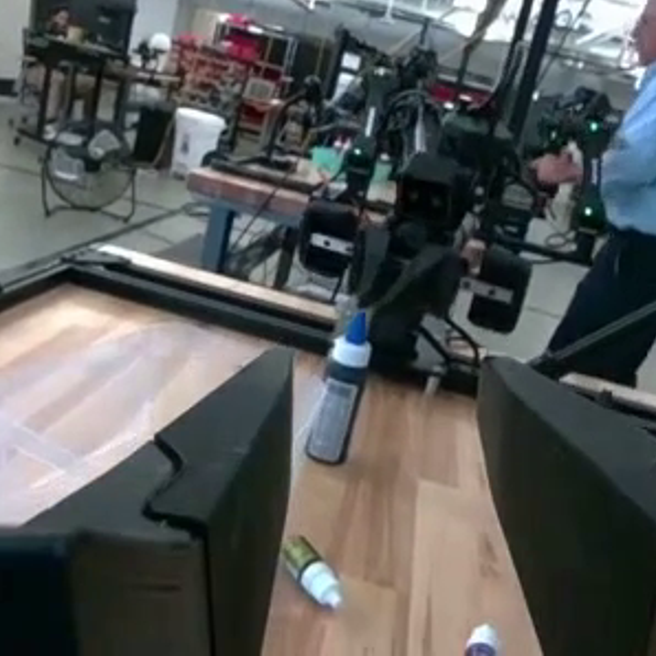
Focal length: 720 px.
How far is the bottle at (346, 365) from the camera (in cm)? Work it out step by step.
Real span ≈ 12.7 cm
Endpoints: (324, 463), (359, 311)
Span in the image = √((359 − 324)² + (463 − 311)²) = 156 px
Distance from the camera = focal length × real span ÷ span in the image = 720 × 12.7 ÷ 156 = 58.6 cm
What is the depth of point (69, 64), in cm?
516.0
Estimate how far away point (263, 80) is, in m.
5.266
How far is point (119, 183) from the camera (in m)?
5.083
